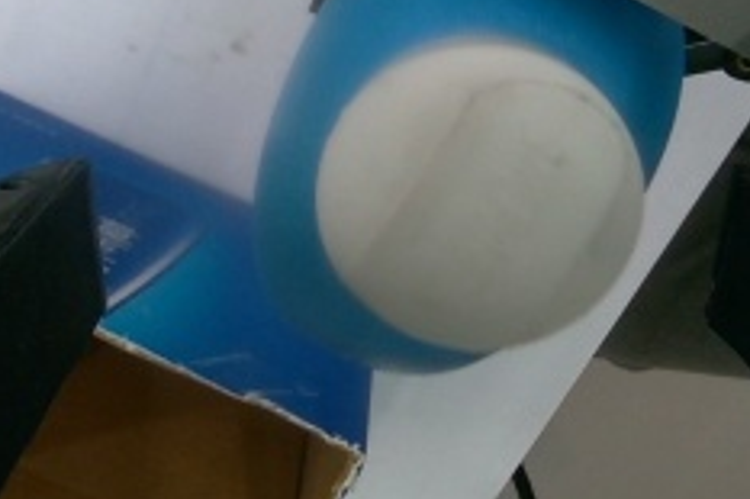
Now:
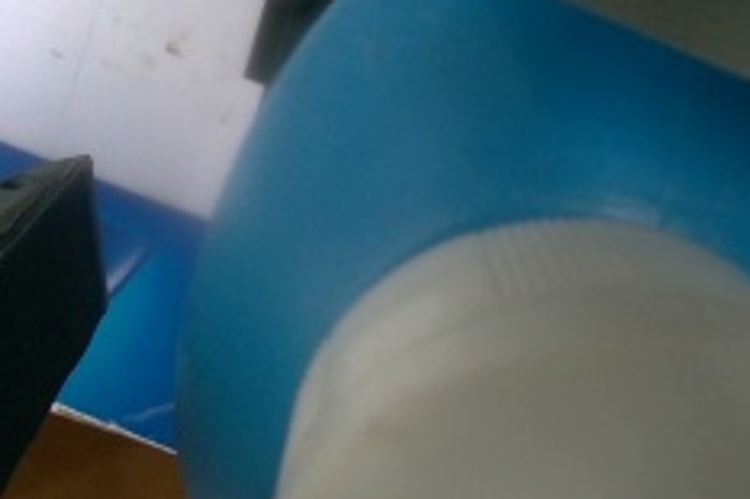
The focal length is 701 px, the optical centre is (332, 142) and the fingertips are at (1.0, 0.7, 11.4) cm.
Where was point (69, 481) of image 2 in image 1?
[110, 439]
